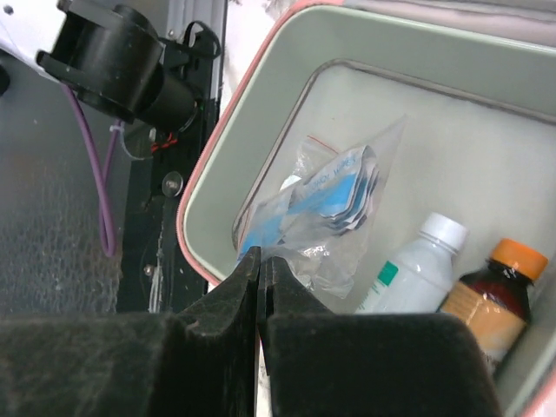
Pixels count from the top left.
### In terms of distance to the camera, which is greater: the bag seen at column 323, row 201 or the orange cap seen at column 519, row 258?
the orange cap

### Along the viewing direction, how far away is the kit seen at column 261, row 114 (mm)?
293 mm

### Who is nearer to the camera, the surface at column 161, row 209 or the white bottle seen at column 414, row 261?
the white bottle seen at column 414, row 261

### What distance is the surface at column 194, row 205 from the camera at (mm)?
279 mm

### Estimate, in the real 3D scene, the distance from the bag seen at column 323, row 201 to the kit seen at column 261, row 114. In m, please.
0.169 m

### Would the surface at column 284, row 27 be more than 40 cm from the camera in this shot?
no

